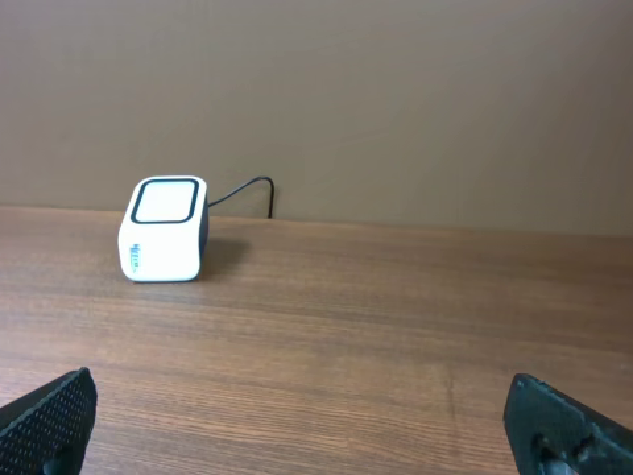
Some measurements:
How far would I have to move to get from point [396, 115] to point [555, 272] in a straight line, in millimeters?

About 274 millimeters

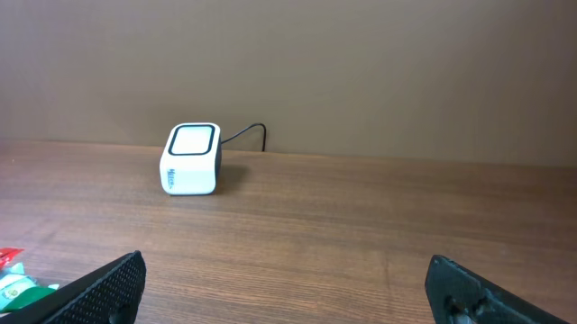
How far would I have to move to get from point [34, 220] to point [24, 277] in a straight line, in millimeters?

About 188 millimeters

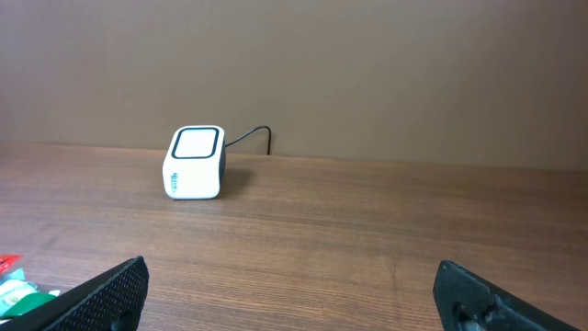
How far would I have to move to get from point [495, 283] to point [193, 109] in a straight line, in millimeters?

About 585 millimeters

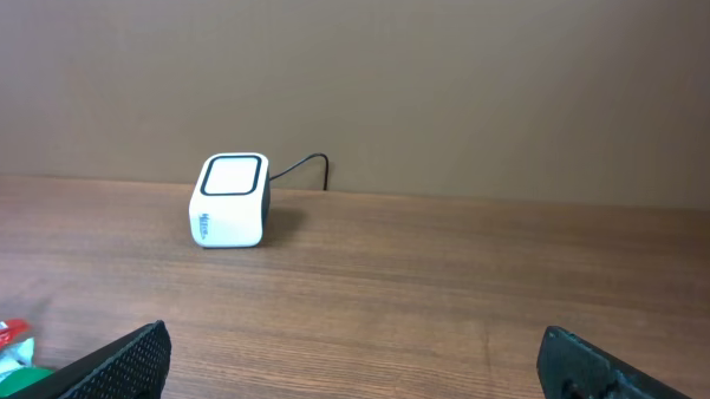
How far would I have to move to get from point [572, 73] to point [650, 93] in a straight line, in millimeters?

About 110 millimeters

